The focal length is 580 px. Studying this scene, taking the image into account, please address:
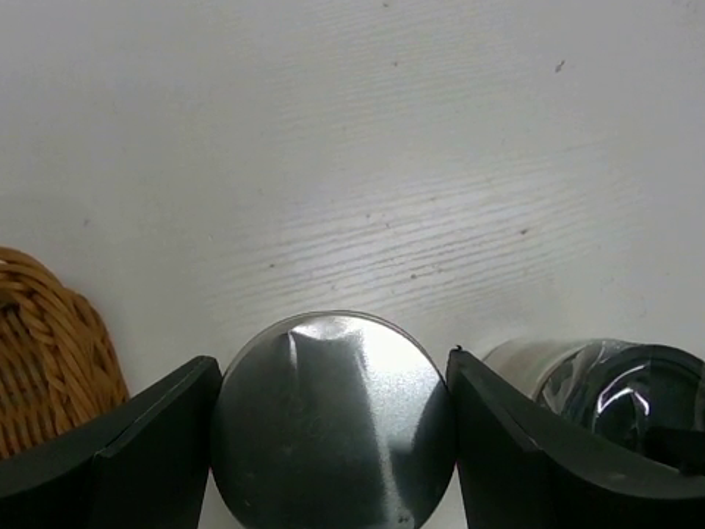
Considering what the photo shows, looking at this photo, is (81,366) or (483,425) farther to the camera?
(81,366)

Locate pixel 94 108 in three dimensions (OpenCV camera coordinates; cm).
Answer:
(-12.8, -7.8, 29.0)

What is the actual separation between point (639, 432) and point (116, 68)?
28.2 centimetres

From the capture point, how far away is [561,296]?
11.47 inches

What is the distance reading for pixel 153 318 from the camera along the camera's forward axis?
279 millimetres

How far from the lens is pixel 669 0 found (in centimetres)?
31.5

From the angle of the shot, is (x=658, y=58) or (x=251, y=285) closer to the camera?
(x=251, y=285)

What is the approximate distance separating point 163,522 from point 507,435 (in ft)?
0.209

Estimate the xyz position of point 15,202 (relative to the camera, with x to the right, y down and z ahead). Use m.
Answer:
(-0.165, -0.031, 0.282)

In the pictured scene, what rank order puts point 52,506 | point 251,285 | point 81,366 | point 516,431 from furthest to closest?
point 251,285 > point 81,366 > point 516,431 > point 52,506

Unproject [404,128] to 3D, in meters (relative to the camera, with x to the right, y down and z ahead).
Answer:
(0.026, -0.069, 0.298)

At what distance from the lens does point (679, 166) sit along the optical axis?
0.304 metres

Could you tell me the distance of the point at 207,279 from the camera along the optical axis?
28.2cm

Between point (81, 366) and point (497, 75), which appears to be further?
point (497, 75)

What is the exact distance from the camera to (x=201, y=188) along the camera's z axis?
288 mm

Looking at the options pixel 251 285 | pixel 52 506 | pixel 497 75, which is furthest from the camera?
pixel 497 75

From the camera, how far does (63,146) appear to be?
0.941ft

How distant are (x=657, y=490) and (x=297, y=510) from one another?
8.6 cm

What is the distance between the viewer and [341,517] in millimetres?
127

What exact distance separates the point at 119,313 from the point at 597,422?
216mm

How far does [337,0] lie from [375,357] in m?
0.233

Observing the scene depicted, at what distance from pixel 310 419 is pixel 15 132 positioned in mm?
244

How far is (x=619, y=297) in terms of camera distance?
0.293 m
